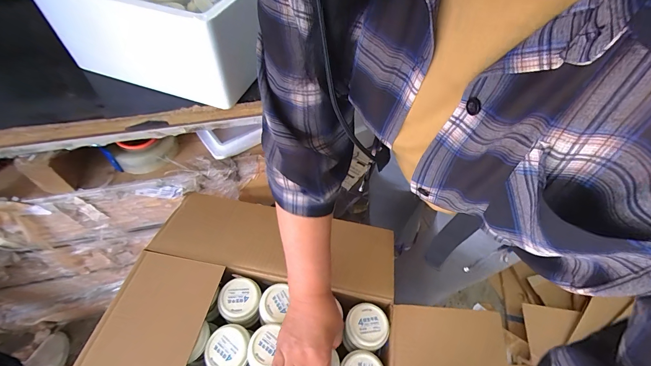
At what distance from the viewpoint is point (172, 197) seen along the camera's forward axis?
0.652 m

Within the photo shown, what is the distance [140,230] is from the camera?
72.0cm

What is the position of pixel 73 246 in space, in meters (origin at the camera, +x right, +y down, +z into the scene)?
(-0.585, 0.147, 0.704)

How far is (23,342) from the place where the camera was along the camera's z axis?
103.0 centimetres

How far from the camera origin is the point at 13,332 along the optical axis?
0.993m

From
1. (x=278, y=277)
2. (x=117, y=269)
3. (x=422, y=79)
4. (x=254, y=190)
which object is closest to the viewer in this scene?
(x=422, y=79)

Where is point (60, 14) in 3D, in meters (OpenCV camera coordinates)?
(-0.516, -0.328, 0.592)

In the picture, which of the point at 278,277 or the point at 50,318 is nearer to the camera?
the point at 278,277

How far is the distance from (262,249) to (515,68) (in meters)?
0.492

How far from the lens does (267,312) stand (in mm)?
503

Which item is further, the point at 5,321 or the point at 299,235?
the point at 5,321

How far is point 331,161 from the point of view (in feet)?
1.190

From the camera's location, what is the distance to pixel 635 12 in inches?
4.53

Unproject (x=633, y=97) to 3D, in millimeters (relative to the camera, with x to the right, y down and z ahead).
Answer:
(147, -41, 145)

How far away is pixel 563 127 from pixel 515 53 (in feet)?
0.163

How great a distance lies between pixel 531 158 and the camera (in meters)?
0.193

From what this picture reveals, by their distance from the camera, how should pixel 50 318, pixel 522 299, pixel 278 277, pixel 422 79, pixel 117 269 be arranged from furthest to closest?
1. pixel 522 299
2. pixel 50 318
3. pixel 117 269
4. pixel 278 277
5. pixel 422 79

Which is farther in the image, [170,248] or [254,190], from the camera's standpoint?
[254,190]

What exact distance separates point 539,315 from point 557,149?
120.0 cm

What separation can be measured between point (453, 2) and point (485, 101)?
0.066m

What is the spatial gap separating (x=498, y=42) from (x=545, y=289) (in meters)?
1.289

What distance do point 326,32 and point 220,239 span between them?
0.461 meters

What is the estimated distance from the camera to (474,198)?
0.819 ft
